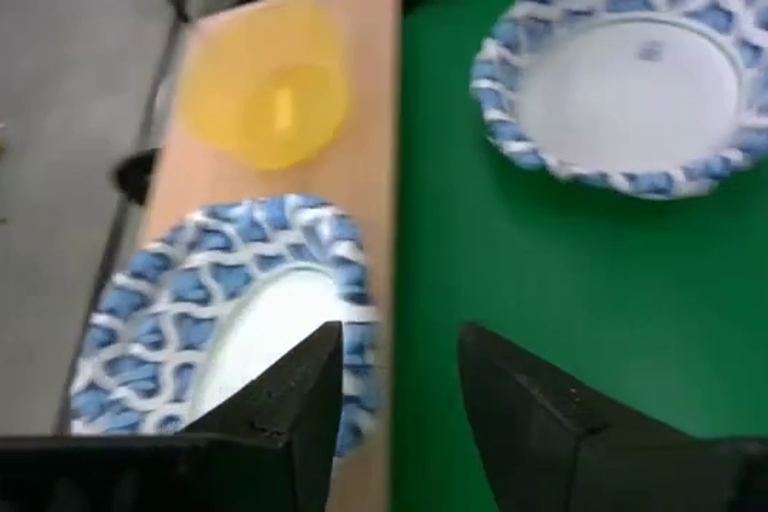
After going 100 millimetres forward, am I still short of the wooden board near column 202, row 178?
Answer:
Yes.
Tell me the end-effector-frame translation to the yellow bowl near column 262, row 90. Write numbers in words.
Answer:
Eighty-six millimetres to the left, fifty-eight millimetres up and two hundred seventy-nine millimetres forward.
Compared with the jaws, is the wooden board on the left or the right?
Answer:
Left.
